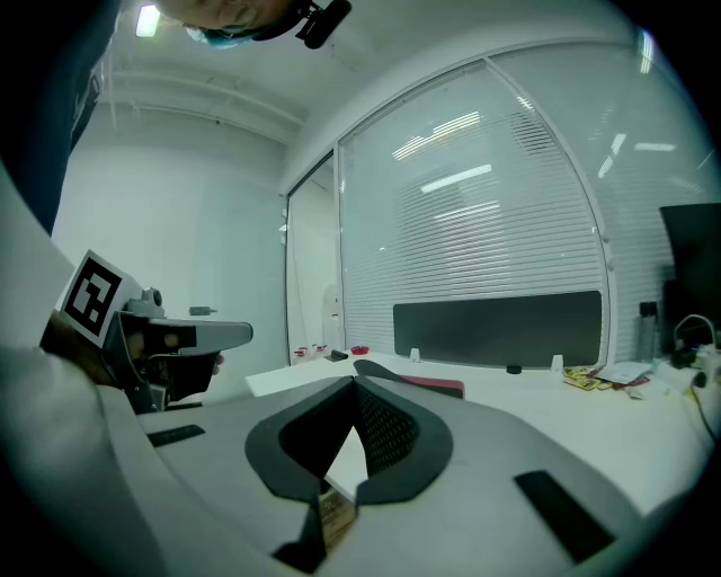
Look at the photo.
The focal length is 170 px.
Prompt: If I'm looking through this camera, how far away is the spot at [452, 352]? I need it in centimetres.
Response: 58.5

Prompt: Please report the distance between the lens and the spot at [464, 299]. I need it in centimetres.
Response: 59.3

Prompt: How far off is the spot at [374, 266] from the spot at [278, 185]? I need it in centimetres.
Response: 178.0

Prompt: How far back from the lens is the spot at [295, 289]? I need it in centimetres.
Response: 203.2

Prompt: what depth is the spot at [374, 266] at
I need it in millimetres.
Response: 907

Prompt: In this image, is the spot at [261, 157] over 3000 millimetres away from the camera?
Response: no

